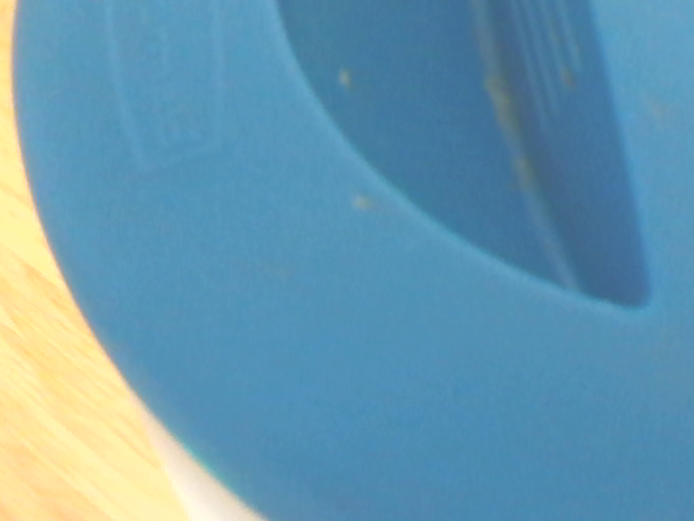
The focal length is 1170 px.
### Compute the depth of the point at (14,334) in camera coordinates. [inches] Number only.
15.3

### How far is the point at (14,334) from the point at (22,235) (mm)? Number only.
33

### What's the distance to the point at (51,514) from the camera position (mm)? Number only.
380

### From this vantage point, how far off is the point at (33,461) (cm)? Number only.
38.3

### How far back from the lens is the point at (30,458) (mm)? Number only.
383

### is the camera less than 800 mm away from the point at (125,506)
yes

